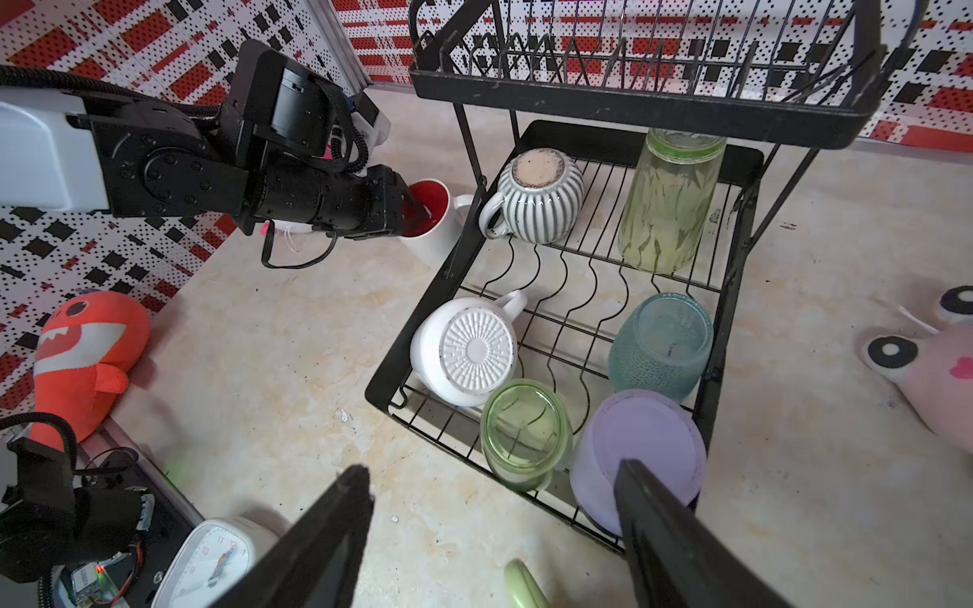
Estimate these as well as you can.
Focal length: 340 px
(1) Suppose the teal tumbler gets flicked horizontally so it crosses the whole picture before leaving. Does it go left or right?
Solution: left
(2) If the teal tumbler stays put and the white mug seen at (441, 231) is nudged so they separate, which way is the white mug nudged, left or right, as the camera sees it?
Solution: left
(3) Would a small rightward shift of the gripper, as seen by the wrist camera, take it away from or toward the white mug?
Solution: away from
